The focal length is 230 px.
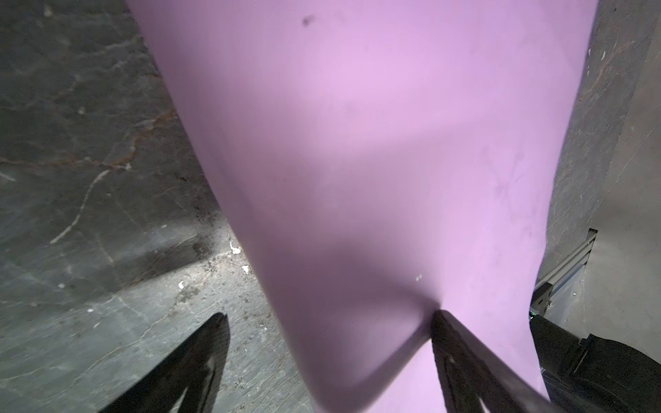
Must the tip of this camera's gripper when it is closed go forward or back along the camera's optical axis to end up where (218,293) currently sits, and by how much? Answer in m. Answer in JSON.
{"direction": "forward", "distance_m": 0.030}

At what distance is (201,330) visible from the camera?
0.263ft

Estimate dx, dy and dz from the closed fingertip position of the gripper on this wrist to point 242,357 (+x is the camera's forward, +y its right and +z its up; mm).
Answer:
(48, -53, -42)

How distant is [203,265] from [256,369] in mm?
82

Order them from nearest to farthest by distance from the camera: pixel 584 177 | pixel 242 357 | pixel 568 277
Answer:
1. pixel 242 357
2. pixel 584 177
3. pixel 568 277

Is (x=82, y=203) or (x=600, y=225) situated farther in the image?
(x=600, y=225)

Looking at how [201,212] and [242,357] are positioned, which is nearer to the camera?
[201,212]

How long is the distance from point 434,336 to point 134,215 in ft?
0.434

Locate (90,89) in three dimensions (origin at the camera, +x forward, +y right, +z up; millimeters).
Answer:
(82, -85, 35)

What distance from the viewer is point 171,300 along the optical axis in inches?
4.47

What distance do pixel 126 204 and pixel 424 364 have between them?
14.3cm

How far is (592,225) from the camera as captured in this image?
1.598 ft

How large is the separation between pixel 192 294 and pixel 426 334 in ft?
0.371

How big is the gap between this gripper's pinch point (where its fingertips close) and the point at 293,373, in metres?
0.104

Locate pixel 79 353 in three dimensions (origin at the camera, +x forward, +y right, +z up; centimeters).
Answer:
(10.1, -11.0, -6.5)

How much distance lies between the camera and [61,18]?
7.5 cm

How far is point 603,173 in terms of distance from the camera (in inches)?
16.49

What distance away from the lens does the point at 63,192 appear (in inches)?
3.37

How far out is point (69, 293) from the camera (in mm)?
94

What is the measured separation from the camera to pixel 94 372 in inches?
4.16

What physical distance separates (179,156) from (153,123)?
0.015 m

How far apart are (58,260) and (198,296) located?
0.178 feet

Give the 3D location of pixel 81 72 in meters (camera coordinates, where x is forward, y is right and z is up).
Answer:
(0.080, -0.086, 0.040)

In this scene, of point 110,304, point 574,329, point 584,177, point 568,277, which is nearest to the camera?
point 110,304

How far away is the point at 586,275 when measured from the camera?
54.0 cm

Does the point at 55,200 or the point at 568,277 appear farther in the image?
the point at 568,277

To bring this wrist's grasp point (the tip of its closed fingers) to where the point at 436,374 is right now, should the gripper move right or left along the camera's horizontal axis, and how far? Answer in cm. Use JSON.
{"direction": "right", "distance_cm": 5.3}
